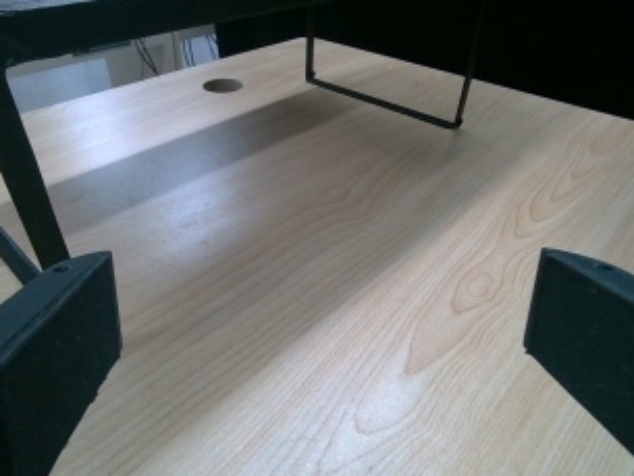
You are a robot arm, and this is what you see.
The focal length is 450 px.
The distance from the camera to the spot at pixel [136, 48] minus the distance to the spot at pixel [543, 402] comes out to 128.2 cm.
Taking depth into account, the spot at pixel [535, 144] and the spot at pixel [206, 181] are 36.0 cm apart.
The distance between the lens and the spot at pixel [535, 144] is 52.0 cm.
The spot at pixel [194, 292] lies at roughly 30.1 cm from the camera.
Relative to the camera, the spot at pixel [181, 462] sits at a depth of 20.7 cm.
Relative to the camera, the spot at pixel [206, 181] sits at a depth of 41.6 cm.
